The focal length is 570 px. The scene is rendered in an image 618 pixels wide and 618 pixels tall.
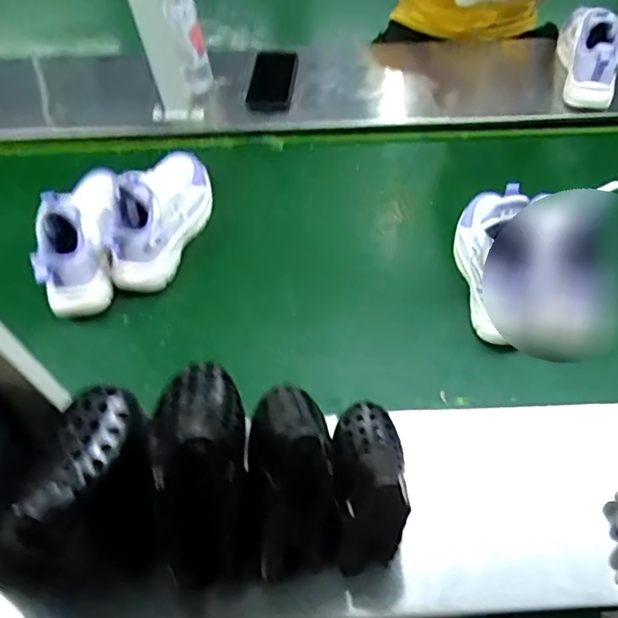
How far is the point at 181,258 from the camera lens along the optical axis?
0.926 m

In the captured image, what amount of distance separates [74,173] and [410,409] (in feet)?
2.467

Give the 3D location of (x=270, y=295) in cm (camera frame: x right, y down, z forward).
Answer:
(-5.4, -1.8, 83.8)

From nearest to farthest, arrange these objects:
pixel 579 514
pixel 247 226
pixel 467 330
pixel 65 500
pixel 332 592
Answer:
pixel 65 500 → pixel 332 592 → pixel 579 514 → pixel 467 330 → pixel 247 226

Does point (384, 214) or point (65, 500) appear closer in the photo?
point (65, 500)

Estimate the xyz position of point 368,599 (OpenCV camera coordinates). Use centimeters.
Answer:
(6.2, 30.6, 56.5)

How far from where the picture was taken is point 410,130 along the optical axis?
3.344 ft

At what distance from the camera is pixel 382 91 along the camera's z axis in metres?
1.211

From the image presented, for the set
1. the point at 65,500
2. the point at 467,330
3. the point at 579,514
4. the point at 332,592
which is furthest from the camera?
the point at 467,330

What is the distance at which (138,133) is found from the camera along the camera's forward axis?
3.494 ft

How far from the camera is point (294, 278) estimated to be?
86.2 centimetres

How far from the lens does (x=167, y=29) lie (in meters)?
0.981

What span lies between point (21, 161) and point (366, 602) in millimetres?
941

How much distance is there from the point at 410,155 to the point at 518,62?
0.345 metres

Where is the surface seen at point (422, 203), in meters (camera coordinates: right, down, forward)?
(0.200, -0.184, 0.998)

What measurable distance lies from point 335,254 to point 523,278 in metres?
0.300

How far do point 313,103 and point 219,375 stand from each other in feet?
2.702

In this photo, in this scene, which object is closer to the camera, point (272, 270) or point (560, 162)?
point (272, 270)

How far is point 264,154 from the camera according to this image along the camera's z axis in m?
1.030

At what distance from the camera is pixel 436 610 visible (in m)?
0.547

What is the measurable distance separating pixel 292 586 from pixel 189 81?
34.30 inches

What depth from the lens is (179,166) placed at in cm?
93.7

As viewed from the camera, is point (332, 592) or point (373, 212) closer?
point (332, 592)
